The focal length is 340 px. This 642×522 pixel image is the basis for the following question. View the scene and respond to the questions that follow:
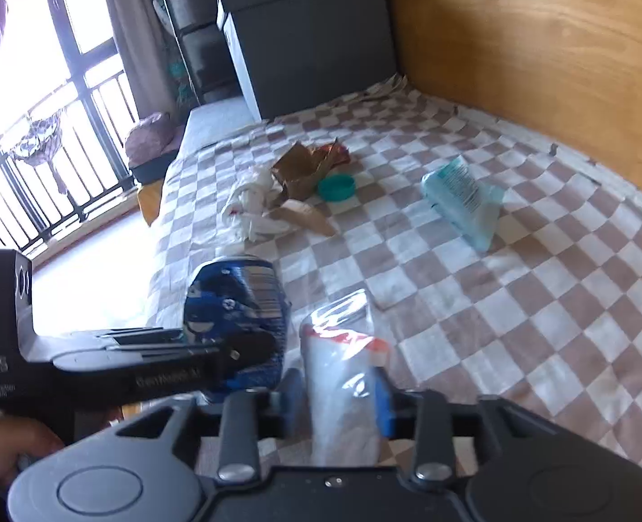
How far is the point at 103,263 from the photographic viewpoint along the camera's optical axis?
163.7cm

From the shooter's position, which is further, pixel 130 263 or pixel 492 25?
pixel 130 263

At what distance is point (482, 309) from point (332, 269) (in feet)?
0.493

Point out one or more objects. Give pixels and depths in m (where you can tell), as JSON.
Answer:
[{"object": "orange-red strip", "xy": [333, 334]}, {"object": "dark grey storage box", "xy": [309, 43], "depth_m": 0.628}]

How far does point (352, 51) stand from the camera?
0.664 meters

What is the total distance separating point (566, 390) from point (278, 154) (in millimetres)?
570

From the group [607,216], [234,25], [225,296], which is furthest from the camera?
[234,25]

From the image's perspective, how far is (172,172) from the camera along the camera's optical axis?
0.661m

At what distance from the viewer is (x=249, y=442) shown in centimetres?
6.4

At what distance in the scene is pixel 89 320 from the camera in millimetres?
1289

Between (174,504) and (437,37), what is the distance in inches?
29.45

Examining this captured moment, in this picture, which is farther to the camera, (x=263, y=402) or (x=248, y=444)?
(x=263, y=402)

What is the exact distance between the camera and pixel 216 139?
713mm

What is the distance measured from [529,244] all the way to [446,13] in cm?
48.9

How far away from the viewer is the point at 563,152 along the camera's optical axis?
37.7 centimetres

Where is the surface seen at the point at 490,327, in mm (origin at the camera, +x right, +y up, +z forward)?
(138, -52, 246)

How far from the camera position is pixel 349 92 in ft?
2.376

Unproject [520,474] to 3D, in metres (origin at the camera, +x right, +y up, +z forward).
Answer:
(0.038, -0.039, 0.045)
